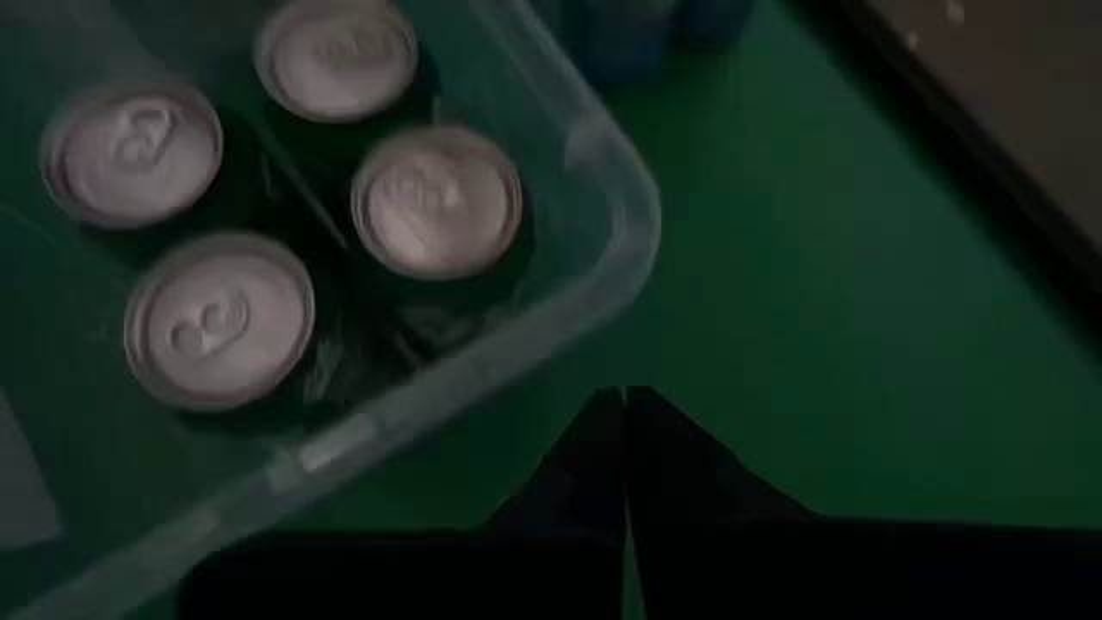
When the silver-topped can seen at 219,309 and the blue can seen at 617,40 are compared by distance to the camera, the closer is the silver-topped can.
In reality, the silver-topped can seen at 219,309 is 6 centimetres wide.
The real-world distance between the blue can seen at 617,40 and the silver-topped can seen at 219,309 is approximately 24 centimetres.
